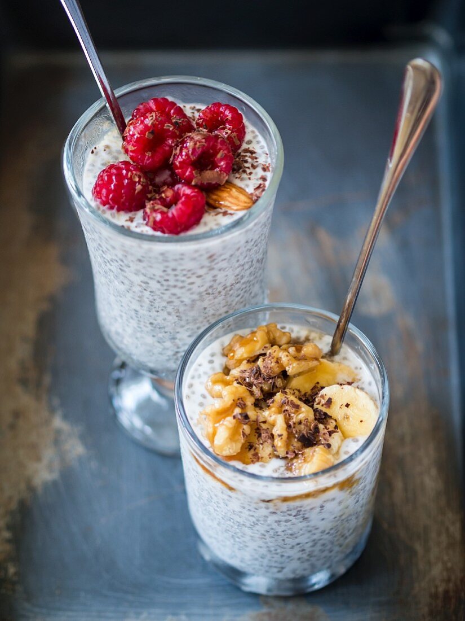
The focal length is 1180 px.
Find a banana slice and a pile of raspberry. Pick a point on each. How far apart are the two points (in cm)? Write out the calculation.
Banana slice: pixel (323, 376), depth ≈ 45.6 cm
Pile of raspberry: pixel (171, 162), depth ≈ 45.6 cm
Offset across the image ≈ 10.1 cm
Depth offset = 45.6 − 45.6 = 0.0 cm
Distance = √(offset across the image² + depth offset²) = √(10.1² + 0.0²) = 10.1 cm
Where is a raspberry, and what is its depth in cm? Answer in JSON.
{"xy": [175, 209], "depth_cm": 43.5}
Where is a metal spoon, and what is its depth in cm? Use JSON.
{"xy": [397, 165], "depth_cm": 40.4}
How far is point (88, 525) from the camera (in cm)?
52.4
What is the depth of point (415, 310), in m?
0.59
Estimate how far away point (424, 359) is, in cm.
57.3
